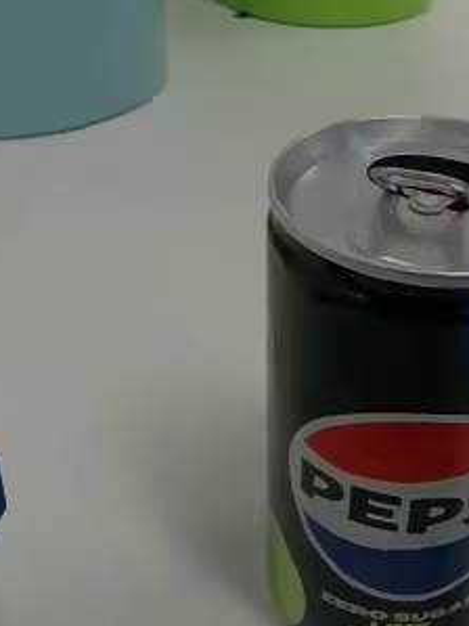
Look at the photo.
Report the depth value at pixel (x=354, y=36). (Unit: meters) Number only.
0.486
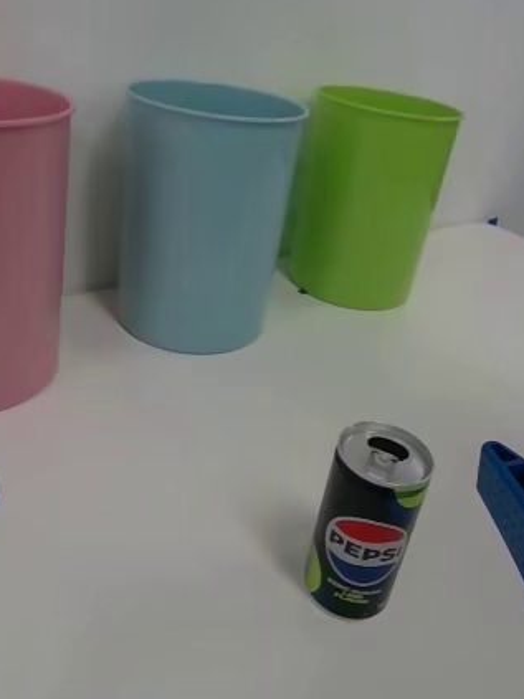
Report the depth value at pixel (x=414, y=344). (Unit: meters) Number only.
0.695
